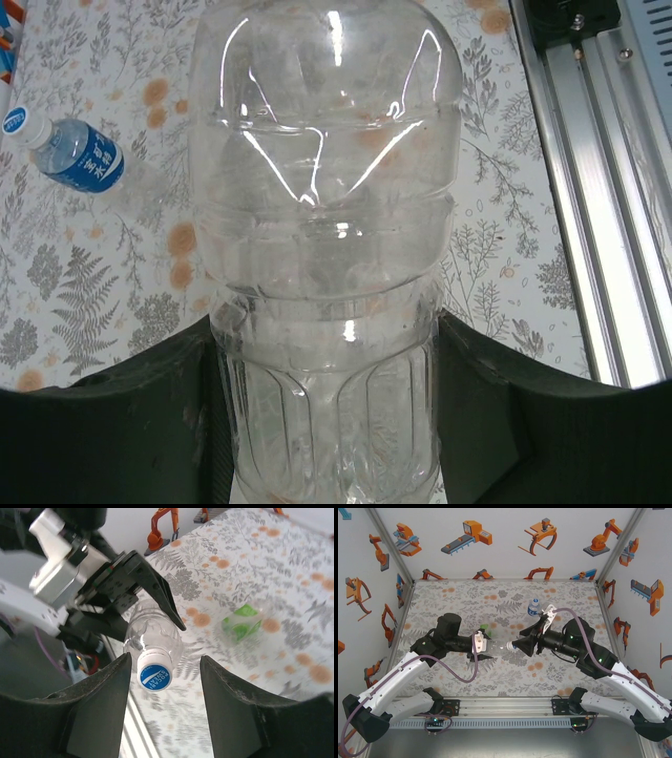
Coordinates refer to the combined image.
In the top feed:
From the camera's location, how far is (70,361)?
0.462m

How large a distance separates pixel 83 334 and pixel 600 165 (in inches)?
21.62

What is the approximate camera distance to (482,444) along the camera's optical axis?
3.25 inches

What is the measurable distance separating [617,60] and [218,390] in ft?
1.403

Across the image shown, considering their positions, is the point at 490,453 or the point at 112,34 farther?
the point at 112,34

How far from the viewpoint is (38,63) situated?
62.6 cm

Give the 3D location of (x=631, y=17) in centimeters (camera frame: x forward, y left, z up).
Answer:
(36.4, -26.7, 21.0)

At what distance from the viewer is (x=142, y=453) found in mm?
70

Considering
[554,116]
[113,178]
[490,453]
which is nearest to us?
[490,453]

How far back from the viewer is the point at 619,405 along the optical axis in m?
0.042

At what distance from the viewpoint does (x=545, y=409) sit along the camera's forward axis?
0.056 m

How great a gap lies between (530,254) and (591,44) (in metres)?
0.205

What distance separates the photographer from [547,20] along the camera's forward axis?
374mm

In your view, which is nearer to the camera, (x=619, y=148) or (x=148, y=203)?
(x=619, y=148)

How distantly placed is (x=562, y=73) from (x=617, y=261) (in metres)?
0.178

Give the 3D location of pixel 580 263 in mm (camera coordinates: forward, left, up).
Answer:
(327, -200, -8)

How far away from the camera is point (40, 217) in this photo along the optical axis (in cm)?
53.7
